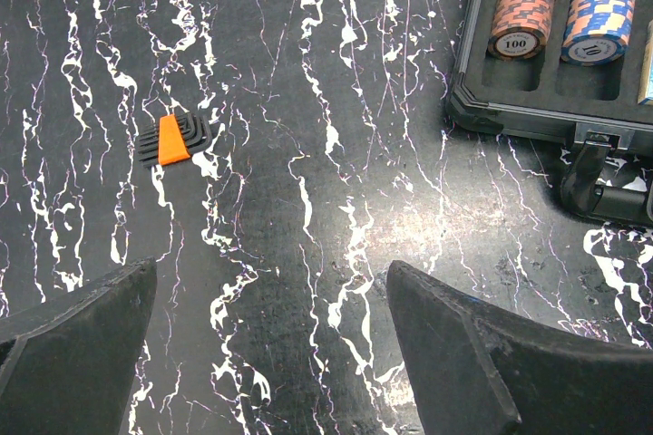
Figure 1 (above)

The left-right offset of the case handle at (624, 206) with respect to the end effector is 26.6 centimetres right.
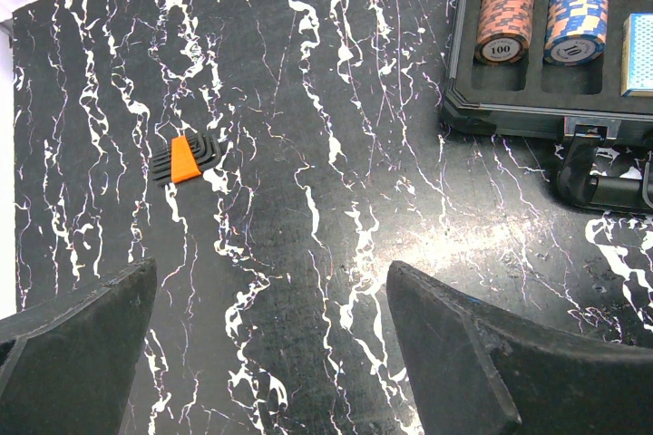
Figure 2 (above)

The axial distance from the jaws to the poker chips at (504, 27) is 23.5 centimetres.
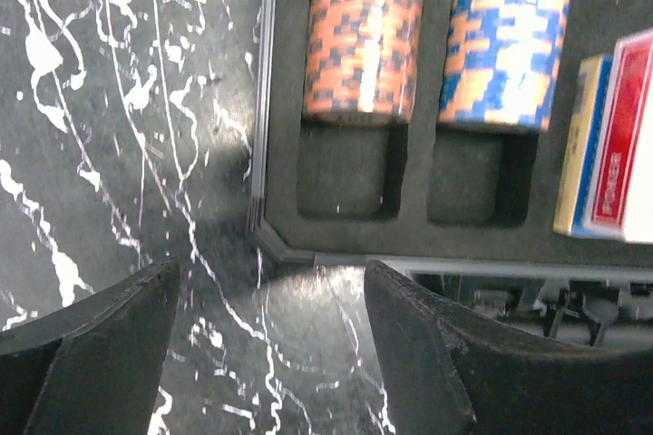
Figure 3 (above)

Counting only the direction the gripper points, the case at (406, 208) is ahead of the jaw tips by 1.9 centimetres.
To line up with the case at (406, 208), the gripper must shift right.
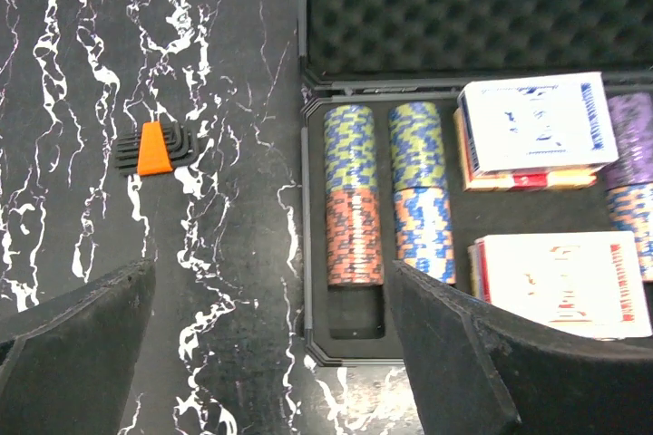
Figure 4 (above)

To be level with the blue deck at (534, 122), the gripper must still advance 14.3 centimetres.
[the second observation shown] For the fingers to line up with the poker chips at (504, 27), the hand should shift 18.5 centimetres right.
